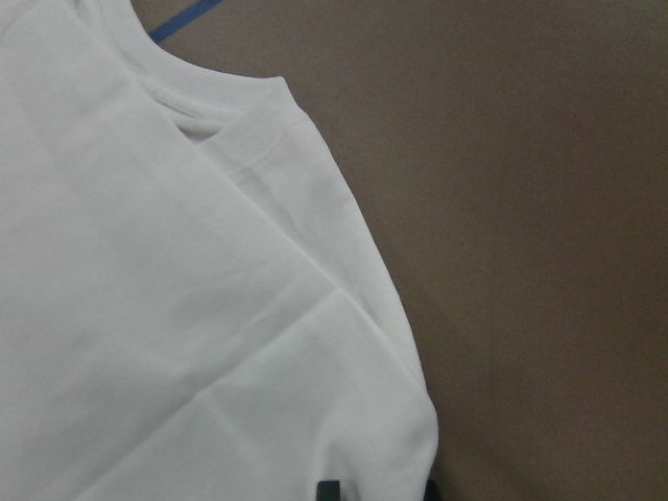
Pixel (144, 330) is at a depth of 18.5 cm.
The scene depth at the cloth at (157, 314) is 18.6 cm.
Pixel (410, 359) has a depth from the camera of 16.9 cm.
The scene depth at pixel (552, 387) is 16.3 cm.
Taking depth into account, the cloth at (157, 314) and pixel (18, 105) are 13.9 cm apart.
As far as I can tell, pixel (140, 348) is 18.2 cm from the camera.
The estimated depth of pixel (52, 430) from the camera is 17.5 cm.
The estimated depth of pixel (526, 162) from the camera is 19.7 cm.
